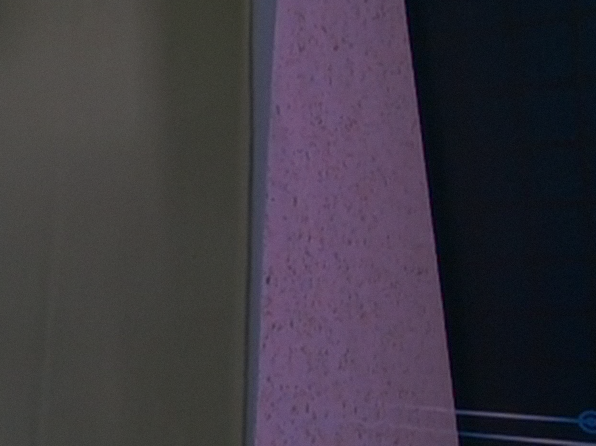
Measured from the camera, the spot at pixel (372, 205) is 0.411 m away.
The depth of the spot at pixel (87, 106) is 0.146 m.
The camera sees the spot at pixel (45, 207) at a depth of 0.142 m.
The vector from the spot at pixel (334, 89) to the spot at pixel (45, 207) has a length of 0.248 m.
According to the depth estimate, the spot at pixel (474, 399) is 0.557 m from the camera.
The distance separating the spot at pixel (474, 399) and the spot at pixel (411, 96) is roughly 0.231 m.
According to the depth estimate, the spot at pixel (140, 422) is 0.135 m from the camera.
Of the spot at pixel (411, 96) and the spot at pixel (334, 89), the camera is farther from the spot at pixel (411, 96).
